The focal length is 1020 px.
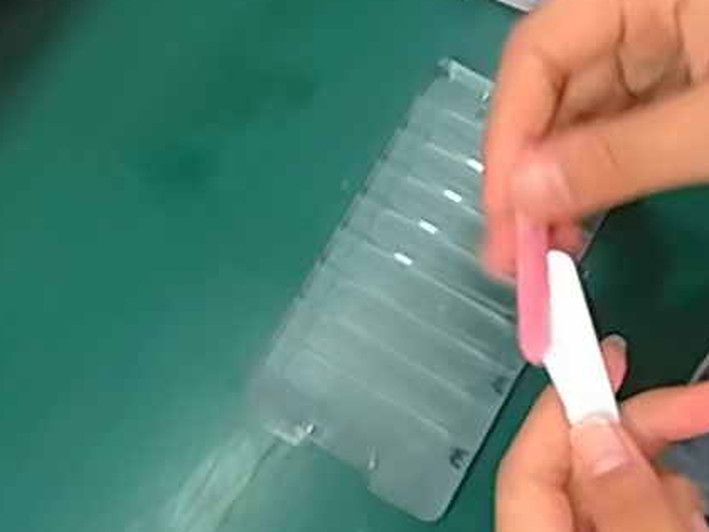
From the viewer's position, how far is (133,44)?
328mm

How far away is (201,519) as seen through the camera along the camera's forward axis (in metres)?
0.304

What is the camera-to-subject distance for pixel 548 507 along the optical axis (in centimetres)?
24.8

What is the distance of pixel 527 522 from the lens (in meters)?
0.246

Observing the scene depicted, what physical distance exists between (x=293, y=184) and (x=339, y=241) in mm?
28

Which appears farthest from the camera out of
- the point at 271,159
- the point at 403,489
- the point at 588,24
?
the point at 271,159

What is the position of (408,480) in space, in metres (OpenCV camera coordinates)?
(0.015, 0.060, 0.290)

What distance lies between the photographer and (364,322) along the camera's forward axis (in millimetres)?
298

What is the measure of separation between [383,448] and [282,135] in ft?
0.335

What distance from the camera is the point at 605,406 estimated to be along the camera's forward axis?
0.252 metres

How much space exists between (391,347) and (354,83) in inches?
3.41

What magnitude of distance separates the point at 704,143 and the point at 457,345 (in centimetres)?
10.2

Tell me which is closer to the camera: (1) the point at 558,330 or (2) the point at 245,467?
(1) the point at 558,330

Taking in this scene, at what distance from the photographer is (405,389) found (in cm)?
29.4

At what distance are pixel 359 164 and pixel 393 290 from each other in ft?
0.147

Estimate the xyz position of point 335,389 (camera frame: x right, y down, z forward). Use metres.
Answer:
(-0.005, 0.035, 0.296)

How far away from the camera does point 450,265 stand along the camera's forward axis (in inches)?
11.89

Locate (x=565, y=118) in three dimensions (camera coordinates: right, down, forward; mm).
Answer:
(53, -37, 252)

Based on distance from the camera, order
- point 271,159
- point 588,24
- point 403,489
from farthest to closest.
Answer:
point 271,159, point 403,489, point 588,24

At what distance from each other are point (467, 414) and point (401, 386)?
0.067ft

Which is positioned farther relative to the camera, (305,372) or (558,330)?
(305,372)

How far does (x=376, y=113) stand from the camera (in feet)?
1.057

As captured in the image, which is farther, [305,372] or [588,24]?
[305,372]
